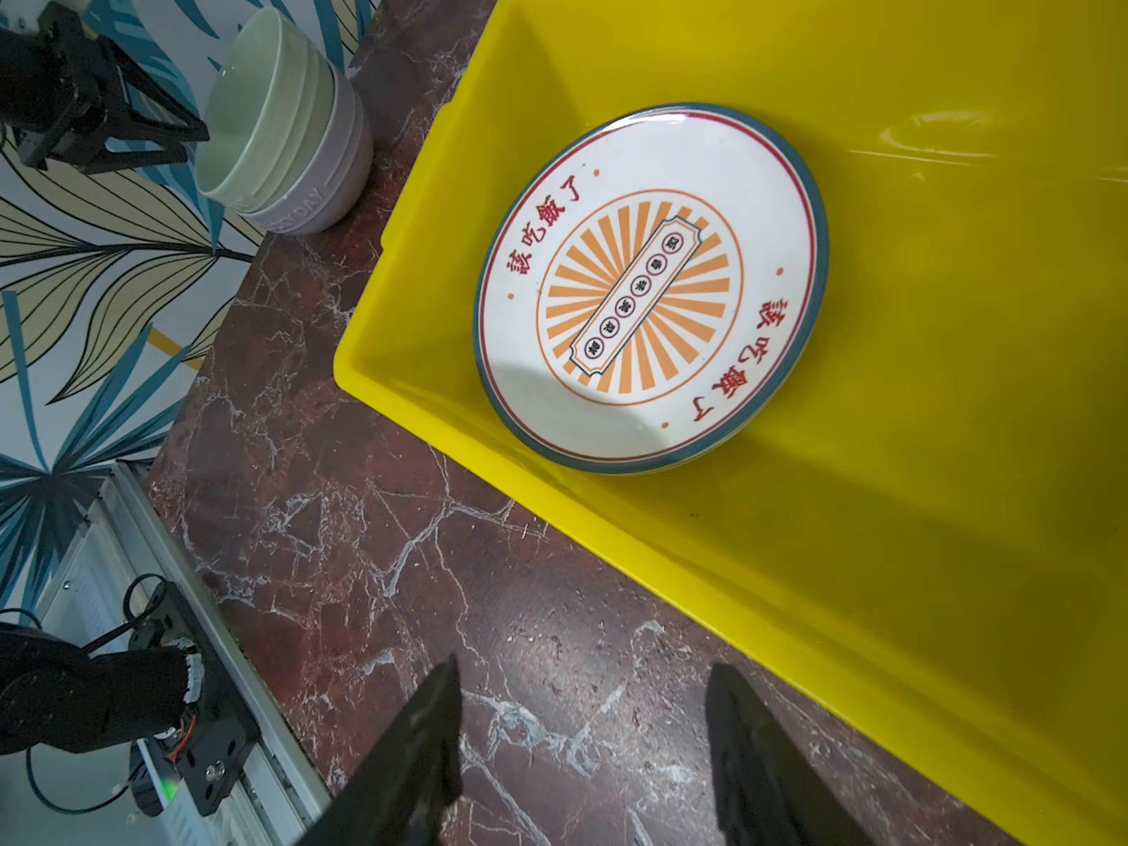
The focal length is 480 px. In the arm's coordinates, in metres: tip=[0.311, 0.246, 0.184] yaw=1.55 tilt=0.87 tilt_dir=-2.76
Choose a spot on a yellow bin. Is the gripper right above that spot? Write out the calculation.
Yellow bin: pixel (969, 536)
Going straight down, the gripper lands at: (714, 619)
Error right in the image: about 0.111 m
Error up in the image: about 0.033 m
Image right, in the arm's axes = (cos(yaw), sin(yaw)) = (cos(1.55), sin(1.55)) = (0.021, 1.000)
Image up, in the arm's axes = (-sin(yaw), cos(yaw)) = (-1.000, 0.021)
Move = error right * image right + error up * image up = 0.111 * (0.021, 1.000) + 0.033 * (-1.000, 0.021) = (-0.031, 0.112) m
New position = tip + move = (0.311, 0.246) + (-0.031, 0.112) = (0.280, 0.358) m
Length of the move = sqrt((-0.031)^2 + 0.112^2) = 0.116 m
Lined up (within 0.02 m)? 0.116 >= 0.02, so no
